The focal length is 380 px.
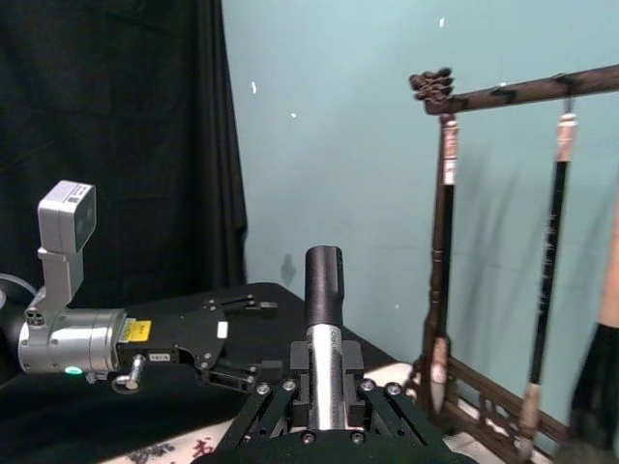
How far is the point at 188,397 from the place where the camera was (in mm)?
470

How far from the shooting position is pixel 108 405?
45.7cm

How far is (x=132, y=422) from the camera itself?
42.8 cm

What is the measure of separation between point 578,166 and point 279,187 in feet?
1.911

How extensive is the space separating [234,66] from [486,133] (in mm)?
736

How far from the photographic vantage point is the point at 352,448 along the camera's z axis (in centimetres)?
10.6

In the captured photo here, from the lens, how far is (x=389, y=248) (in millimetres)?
557

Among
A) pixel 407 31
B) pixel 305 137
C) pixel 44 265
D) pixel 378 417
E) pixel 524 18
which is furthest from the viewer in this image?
pixel 305 137

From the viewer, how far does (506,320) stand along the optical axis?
411 millimetres

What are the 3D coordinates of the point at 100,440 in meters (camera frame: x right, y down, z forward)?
(-0.221, 0.222, 0.402)

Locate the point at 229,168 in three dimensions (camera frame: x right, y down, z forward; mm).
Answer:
(-199, -164, 980)

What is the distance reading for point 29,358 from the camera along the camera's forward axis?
32.1cm

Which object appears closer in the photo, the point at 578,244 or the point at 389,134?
the point at 578,244

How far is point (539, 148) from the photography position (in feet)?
1.181

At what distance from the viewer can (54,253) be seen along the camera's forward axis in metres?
0.277

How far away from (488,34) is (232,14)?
733mm

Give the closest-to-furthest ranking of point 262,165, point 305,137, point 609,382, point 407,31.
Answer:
point 609,382 < point 407,31 < point 305,137 < point 262,165

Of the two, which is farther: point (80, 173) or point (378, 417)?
point (80, 173)

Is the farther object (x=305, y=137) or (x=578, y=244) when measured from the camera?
(x=305, y=137)

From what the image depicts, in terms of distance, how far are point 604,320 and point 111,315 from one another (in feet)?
1.230

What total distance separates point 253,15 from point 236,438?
2.968 feet

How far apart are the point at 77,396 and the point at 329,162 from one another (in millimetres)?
500

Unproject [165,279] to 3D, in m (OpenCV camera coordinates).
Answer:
(-0.366, 0.123, 0.984)
